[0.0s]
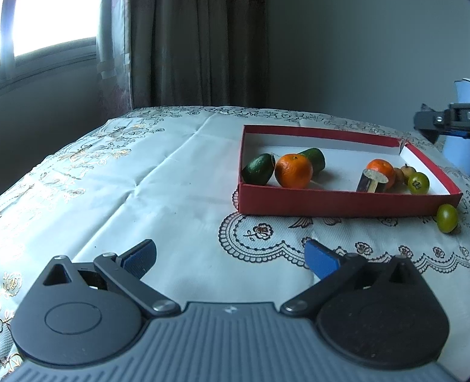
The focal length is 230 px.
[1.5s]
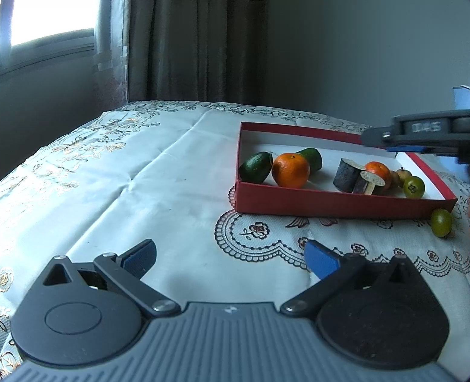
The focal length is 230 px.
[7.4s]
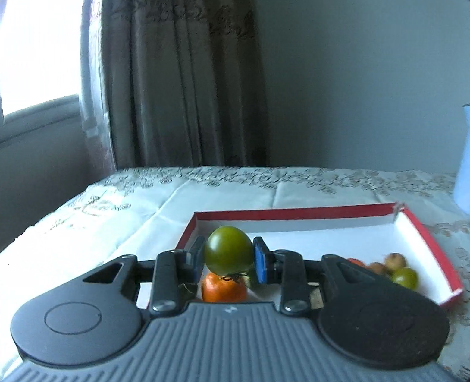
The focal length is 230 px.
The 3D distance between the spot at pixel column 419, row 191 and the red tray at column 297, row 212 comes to 0.32 metres.
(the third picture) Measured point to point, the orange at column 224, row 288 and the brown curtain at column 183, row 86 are 0.77 metres apart.
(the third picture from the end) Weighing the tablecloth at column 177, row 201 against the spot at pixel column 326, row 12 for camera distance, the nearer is the tablecloth at column 177, row 201.
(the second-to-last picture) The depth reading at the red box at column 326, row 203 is 0.20 metres.
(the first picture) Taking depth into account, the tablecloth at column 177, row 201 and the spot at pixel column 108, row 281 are 0.16 metres apart.
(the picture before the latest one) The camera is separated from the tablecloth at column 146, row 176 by 0.26 metres.
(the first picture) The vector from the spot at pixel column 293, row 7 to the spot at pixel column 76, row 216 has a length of 1.31 metres.
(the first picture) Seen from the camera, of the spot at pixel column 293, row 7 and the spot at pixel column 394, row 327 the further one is the spot at pixel column 293, row 7.
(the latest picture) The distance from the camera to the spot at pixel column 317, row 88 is 0.96 metres.
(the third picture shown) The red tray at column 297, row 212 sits 0.30 metres from the camera.
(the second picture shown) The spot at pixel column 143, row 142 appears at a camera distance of 0.35 metres.
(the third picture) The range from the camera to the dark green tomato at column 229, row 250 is 0.13 metres.
